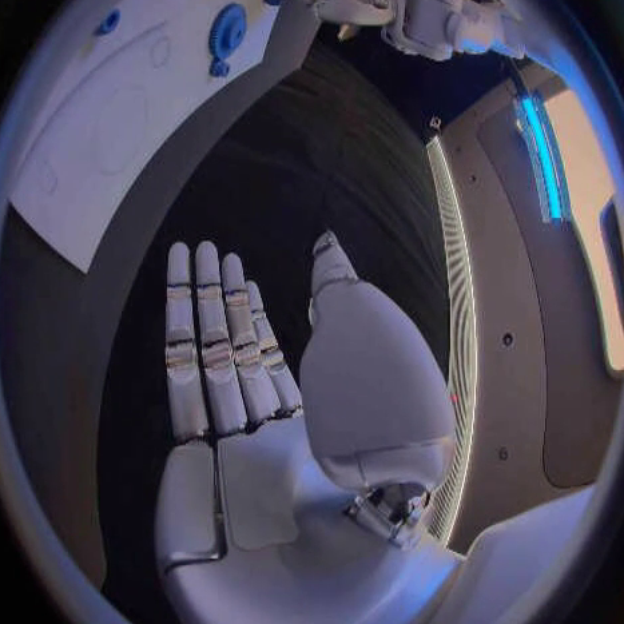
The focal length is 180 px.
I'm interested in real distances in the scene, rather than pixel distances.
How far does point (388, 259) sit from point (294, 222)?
51.1cm

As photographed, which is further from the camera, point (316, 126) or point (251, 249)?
point (316, 126)

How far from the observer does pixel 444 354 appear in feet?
3.342

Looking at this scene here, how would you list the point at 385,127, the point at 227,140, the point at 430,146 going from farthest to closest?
the point at 430,146 → the point at 385,127 → the point at 227,140

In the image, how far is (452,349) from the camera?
1.046 meters

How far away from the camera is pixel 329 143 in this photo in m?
0.803

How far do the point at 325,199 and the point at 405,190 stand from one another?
0.788 metres

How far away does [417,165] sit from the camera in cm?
135.4

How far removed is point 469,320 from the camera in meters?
1.080

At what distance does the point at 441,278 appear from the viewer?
1.146 metres

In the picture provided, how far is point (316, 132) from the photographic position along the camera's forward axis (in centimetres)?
77.3

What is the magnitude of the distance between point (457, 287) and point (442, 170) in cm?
126.1

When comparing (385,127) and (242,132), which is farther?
(385,127)

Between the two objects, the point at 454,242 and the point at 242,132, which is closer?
the point at 242,132

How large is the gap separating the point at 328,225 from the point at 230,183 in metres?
0.399

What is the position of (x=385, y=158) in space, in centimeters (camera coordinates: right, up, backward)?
(52.6, 87.6, -105.7)

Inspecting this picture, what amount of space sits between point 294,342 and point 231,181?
504 millimetres

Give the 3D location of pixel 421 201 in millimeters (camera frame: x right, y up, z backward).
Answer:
(884, 715, -1206)

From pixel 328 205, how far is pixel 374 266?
311 millimetres

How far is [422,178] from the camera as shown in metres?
1.343

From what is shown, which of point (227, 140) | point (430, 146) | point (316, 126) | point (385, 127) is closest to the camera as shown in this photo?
point (227, 140)

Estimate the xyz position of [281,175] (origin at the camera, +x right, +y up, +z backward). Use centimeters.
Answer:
(-12.1, 43.4, -63.8)

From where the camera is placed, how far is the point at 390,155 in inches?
43.59
